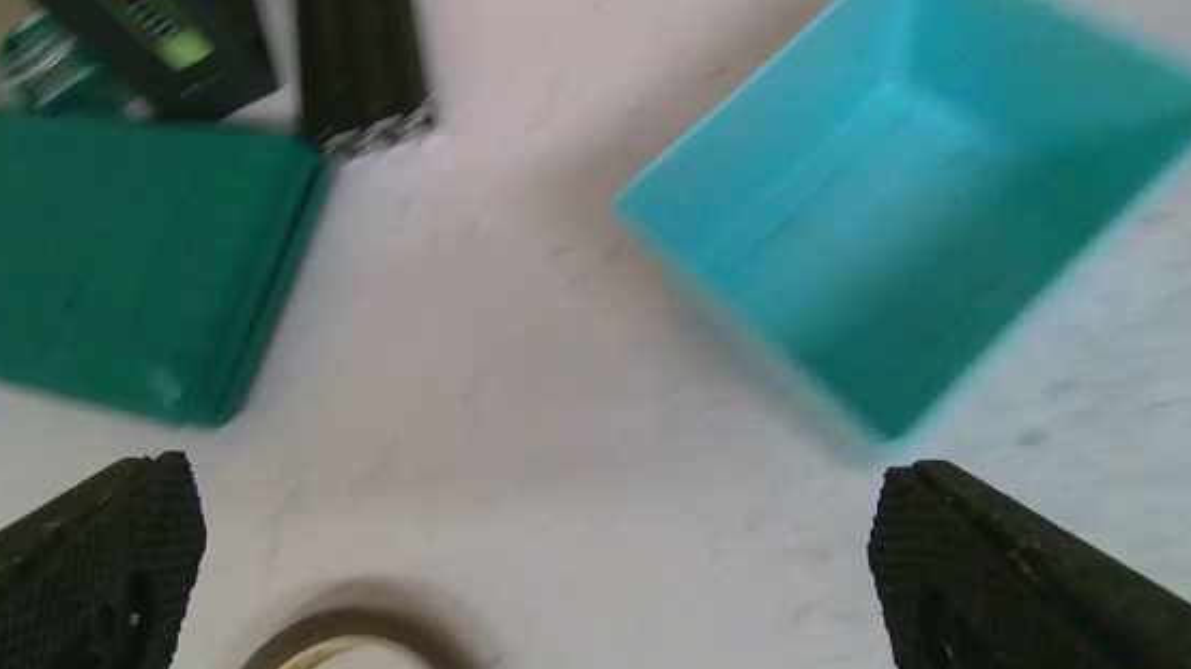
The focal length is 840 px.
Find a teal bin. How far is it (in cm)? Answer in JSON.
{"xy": [895, 188], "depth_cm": 30.7}
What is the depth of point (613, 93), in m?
0.363
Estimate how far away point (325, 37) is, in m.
0.396
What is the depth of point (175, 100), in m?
0.399
